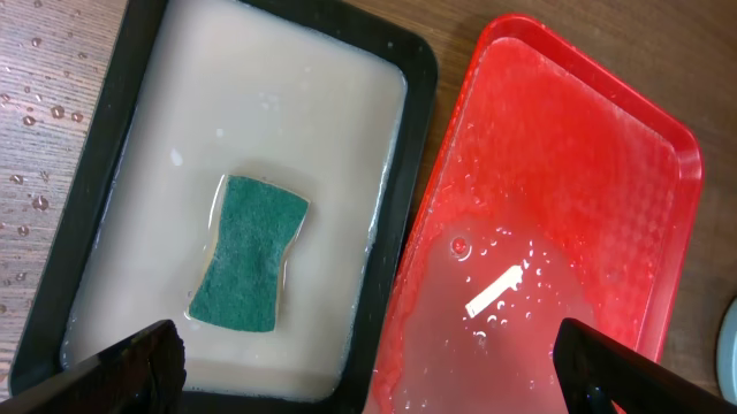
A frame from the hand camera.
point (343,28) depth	262 mm
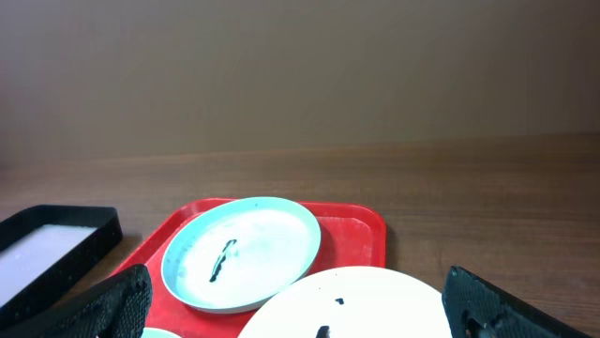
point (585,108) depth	521 mm
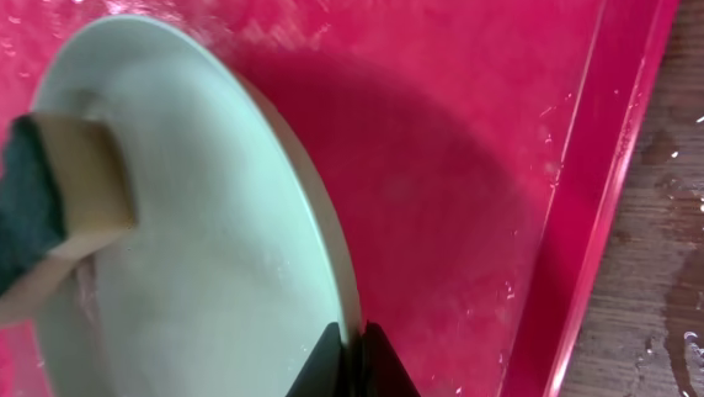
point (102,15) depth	176 mm
